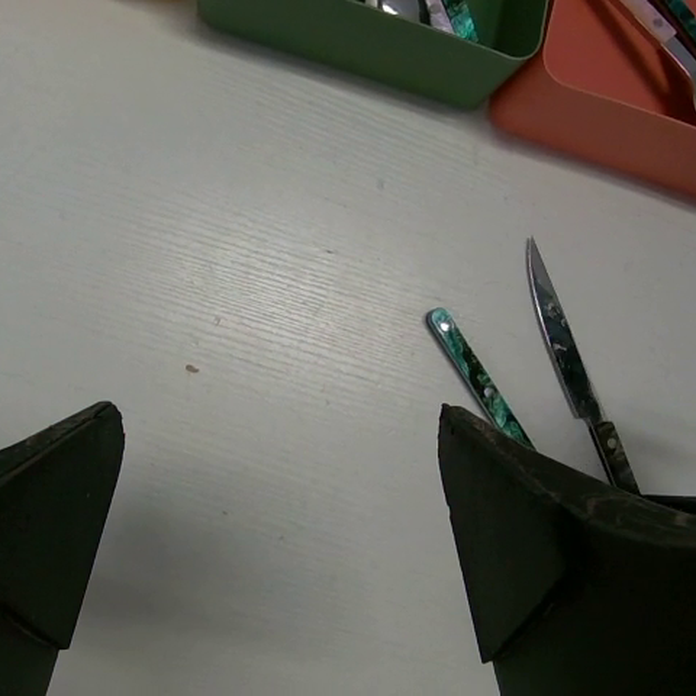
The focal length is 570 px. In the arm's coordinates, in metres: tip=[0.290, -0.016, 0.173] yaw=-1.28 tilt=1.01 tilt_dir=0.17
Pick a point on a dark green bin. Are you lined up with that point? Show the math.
Dark green bin: pixel (345, 35)
Where the gripper would land if lowered vertically: (230, 417)
Offset right in the picture ≈ 0.054 m
Offset up in the picture ≈ 0.203 m
Picture right, in the arm's axes = (cos(yaw), sin(yaw)) = (cos(-1.28), sin(-1.28)) = (0.287, -0.958)
Picture up, in the arm's axes = (-sin(yaw), cos(yaw)) = (0.958, 0.287)
Move = offset right * picture right + offset up * picture up = 0.054 * (0.287, -0.958) + 0.203 * (0.958, 0.287) = (0.210, 0.007) m
Goal = tip + move = (0.290, -0.016) + (0.210, 0.007) = (0.500, -0.009) m
Distance to move = sqrt(0.210^2 + 0.007^2) = 0.210 m
Lined up (within 0.02 m)? 0.210 >= 0.02, so no
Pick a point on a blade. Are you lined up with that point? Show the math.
Blade: pixel (558, 337)
Where the gripper would land if lowered vertically: (230, 417)
Offset right in the picture ≈ 0.196 m
Offset up in the picture ≈ 0.049 m
Picture right, in the arm's axes = (cos(yaw), sin(yaw)) = (cos(-1.28), sin(-1.28)) = (0.287, -0.958)
Picture up, in the arm's axes = (-sin(yaw), cos(yaw)) = (0.958, 0.287)
Move = offset right * picture right + offset up * picture up = 0.196 * (0.287, -0.958) + 0.049 * (0.958, 0.287) = (0.103, -0.174) m
Goal = tip + move = (0.290, -0.016) + (0.103, -0.174) = (0.393, -0.190) m
Distance to move = sqrt(0.103^2 + (-0.174)^2) = 0.202 m
Lined up (within 0.02 m)? 0.202 >= 0.02, so no
